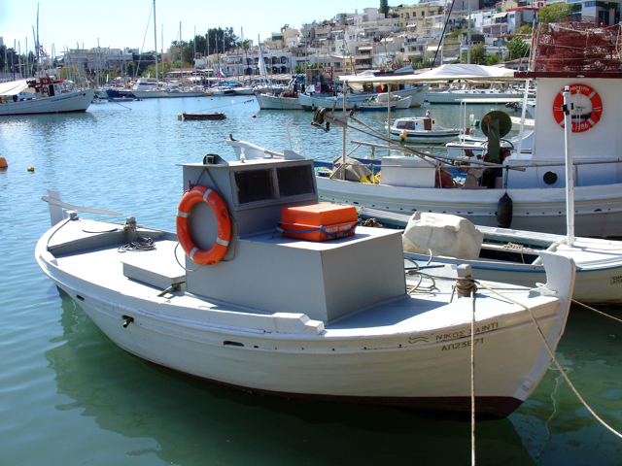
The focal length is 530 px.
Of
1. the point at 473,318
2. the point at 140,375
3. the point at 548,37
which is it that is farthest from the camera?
the point at 548,37

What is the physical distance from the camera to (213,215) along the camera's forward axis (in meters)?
6.03

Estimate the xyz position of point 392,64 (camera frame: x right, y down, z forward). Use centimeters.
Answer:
(1110, -2307, 7250)

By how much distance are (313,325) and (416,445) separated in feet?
5.55

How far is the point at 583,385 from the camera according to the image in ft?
20.9

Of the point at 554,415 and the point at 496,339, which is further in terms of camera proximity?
the point at 554,415

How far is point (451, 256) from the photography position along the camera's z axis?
8117 mm

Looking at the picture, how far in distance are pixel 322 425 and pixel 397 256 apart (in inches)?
78.9

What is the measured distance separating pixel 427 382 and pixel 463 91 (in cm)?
6415

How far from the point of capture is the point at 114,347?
7.72m

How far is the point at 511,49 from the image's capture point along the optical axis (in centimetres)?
7338

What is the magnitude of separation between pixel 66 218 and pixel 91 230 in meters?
1.35

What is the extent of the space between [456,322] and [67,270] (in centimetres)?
558

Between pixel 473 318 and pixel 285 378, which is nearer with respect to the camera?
pixel 473 318

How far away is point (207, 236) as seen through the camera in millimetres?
6141

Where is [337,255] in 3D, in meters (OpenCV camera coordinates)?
(0.27, 0.23, 5.30)

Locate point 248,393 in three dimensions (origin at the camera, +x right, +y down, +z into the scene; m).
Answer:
(-0.74, 1.89, 6.22)

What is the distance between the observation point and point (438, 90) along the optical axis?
2753 inches

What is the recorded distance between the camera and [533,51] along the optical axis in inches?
437

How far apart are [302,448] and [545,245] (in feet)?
18.4

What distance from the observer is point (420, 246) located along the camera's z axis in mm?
8281

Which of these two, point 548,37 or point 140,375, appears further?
point 548,37

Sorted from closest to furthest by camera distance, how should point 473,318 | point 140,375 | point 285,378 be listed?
point 473,318 → point 285,378 → point 140,375
